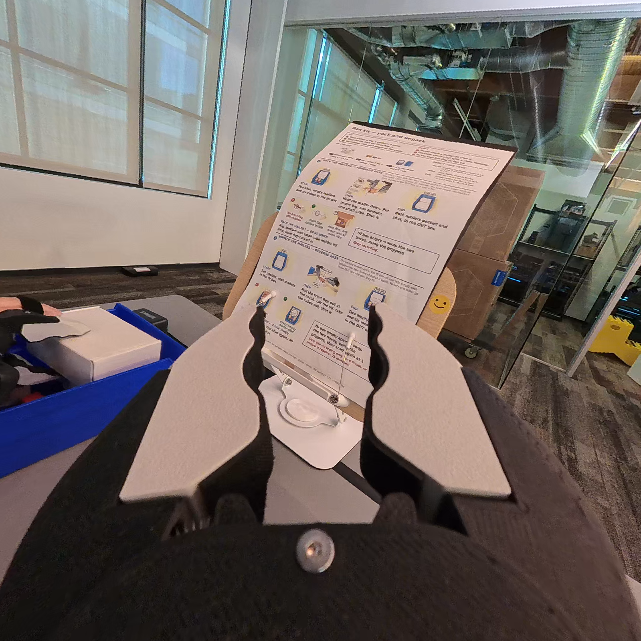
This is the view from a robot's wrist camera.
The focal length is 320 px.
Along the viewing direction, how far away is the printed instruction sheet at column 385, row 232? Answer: around 45.1 cm
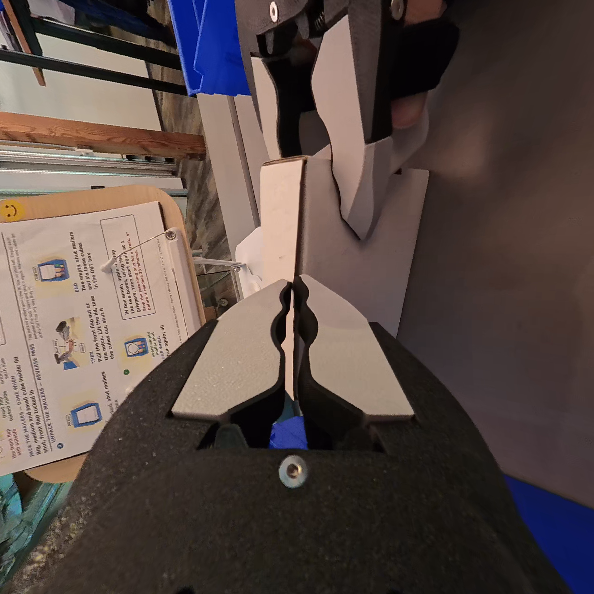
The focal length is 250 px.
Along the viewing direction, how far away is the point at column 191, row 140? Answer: around 265.2 cm
